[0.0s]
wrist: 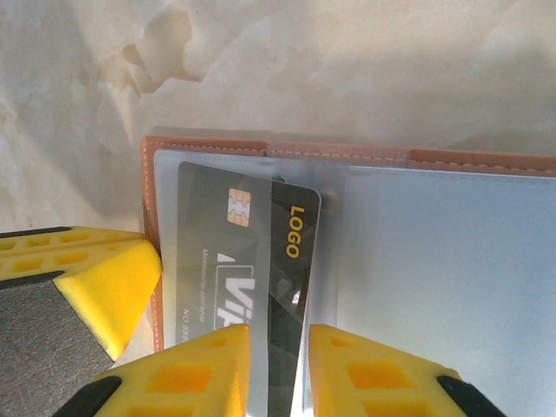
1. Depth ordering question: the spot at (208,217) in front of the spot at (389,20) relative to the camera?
No.
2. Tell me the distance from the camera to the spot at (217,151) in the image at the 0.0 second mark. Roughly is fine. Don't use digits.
Five inches.
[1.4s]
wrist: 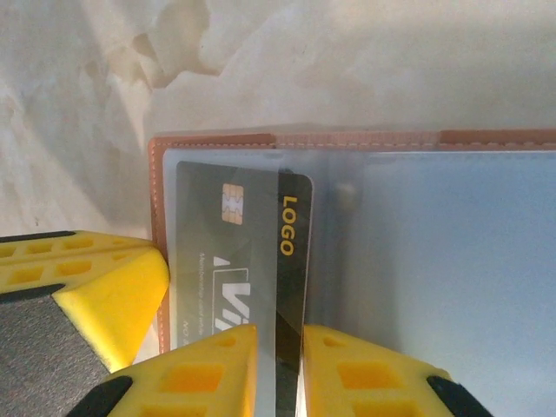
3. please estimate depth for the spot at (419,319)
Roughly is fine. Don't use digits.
Three inches.
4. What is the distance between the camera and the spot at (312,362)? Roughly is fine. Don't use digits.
Three inches.
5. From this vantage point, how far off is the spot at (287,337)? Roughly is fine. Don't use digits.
Four inches.
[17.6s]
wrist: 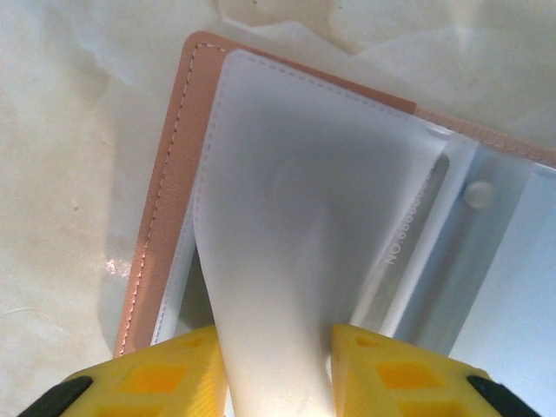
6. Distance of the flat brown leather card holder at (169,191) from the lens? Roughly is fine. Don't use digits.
Four inches.
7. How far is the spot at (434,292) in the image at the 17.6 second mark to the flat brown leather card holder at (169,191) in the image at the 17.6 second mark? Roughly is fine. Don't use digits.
Three inches.
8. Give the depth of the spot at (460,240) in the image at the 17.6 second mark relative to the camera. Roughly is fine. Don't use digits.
Four inches.
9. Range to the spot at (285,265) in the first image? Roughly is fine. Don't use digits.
Four inches.
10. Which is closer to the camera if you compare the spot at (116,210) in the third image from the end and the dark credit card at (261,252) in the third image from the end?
The dark credit card at (261,252) in the third image from the end.
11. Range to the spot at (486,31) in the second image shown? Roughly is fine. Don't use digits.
Three inches.
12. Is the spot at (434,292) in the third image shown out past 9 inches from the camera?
No.
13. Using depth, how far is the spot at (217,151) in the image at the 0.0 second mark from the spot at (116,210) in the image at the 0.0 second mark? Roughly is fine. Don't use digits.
Three inches.
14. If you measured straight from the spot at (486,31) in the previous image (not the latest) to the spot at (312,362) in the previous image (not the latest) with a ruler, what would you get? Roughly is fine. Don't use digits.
Three inches.
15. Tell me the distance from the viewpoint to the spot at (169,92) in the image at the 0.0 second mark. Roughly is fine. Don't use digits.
Five inches.
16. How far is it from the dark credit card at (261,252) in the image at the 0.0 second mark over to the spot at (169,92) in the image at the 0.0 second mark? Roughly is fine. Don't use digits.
Three inches.
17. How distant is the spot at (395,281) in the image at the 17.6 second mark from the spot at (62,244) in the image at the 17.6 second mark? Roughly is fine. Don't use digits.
Four inches.
